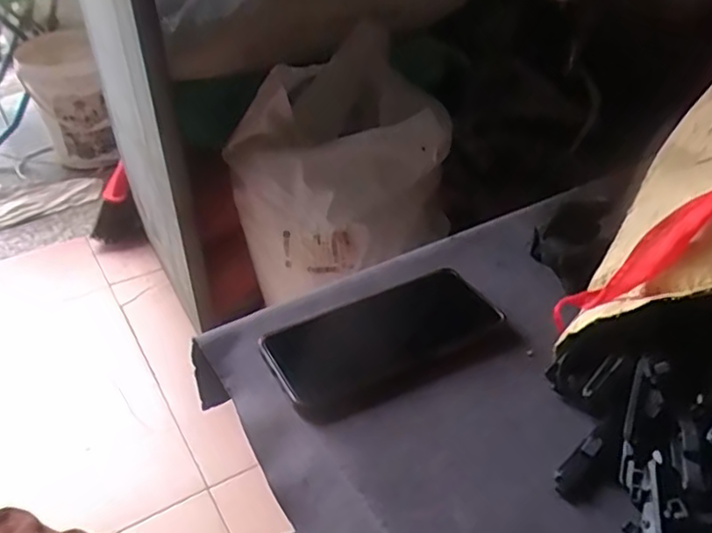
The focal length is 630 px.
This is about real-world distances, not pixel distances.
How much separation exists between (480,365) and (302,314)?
0.434 ft

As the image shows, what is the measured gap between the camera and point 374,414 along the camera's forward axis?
404 mm

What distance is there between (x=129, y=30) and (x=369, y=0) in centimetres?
68.7

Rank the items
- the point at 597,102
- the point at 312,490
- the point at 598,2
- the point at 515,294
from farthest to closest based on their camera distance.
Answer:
the point at 597,102 → the point at 598,2 → the point at 515,294 → the point at 312,490

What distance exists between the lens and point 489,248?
0.542 meters

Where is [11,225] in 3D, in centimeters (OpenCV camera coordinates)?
(-77.4, -9.2, 142.7)

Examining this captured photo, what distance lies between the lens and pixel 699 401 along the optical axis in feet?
1.170

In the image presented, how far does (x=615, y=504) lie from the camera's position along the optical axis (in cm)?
34.7

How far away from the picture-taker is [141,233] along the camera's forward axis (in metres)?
1.412

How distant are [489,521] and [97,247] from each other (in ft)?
4.000

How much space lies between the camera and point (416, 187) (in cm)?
100.0

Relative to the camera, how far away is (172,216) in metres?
1.056

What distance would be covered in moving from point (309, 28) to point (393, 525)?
105.6 cm

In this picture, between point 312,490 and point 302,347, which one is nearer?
point 312,490

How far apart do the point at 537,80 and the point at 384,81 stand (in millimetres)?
474

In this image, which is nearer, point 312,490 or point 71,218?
point 312,490

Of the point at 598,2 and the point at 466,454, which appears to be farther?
the point at 598,2

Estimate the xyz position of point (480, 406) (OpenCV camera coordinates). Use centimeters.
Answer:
(8.0, 8.9, 40.6)

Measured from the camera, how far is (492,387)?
419 millimetres

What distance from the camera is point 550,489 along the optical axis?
1.170 ft

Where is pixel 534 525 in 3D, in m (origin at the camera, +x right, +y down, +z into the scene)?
(0.096, 0.140, 0.342)

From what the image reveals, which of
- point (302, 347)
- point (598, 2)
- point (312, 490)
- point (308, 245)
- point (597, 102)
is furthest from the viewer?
point (597, 102)

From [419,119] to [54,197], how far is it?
0.915m
